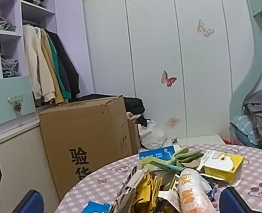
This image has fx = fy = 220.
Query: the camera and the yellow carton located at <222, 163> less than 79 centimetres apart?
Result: yes
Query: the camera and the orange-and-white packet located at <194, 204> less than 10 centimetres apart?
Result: no
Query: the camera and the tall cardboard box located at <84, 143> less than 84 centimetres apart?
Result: no
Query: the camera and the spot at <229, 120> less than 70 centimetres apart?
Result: no
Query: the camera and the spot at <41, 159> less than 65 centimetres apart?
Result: no
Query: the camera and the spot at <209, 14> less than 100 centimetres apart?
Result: no
